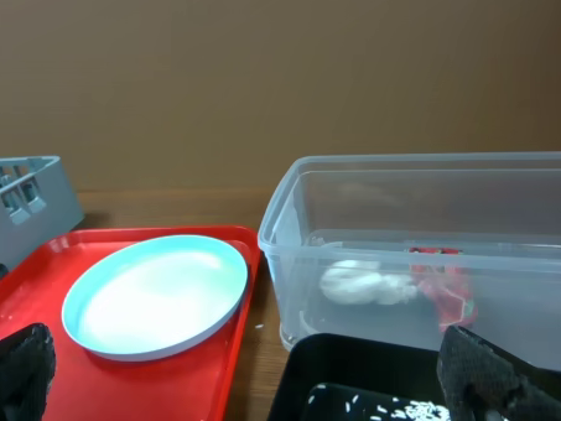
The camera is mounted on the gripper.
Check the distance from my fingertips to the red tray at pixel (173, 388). roughly 24.8cm
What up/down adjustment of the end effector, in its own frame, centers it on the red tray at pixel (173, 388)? down by 19.1cm
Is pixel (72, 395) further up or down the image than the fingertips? down
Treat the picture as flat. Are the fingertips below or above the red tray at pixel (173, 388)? above
